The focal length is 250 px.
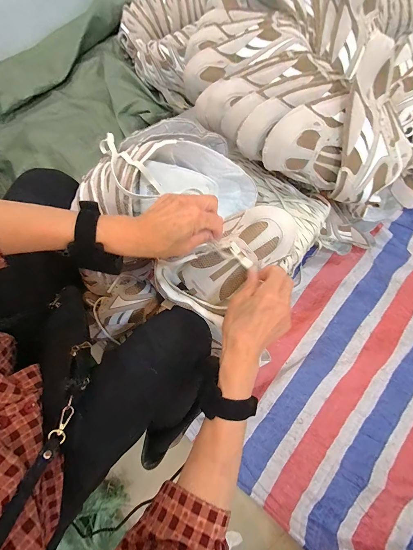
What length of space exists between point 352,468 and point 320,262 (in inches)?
22.70

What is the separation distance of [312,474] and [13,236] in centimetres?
85.9

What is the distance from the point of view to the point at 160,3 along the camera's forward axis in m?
0.854

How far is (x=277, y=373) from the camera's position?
0.730 meters

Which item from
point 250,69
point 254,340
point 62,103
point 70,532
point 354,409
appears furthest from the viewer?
point 62,103

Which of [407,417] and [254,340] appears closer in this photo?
[254,340]

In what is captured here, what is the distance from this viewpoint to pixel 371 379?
734 mm

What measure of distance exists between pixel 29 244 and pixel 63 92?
972mm

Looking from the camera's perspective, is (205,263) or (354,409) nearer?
(205,263)

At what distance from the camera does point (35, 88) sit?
89.0cm

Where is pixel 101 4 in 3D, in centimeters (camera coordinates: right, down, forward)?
(-35.9, -92.1, 85.6)

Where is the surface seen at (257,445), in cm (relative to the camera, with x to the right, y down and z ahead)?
(13.9, 46.6, 68.6)

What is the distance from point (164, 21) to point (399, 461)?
5.149 ft

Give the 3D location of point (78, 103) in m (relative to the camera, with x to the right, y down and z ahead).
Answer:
(-0.467, -0.625, 0.916)

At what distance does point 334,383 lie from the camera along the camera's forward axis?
726 millimetres

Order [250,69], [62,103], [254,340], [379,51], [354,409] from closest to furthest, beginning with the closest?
[254,340] → [379,51] → [250,69] → [354,409] → [62,103]

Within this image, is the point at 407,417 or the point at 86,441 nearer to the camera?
the point at 86,441

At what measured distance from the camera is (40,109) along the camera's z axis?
0.901 m

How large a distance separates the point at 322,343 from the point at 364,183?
497 mm

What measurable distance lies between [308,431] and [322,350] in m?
0.224

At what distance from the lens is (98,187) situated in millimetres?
365

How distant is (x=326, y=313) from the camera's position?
0.771 m

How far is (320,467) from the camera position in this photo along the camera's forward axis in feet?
2.238
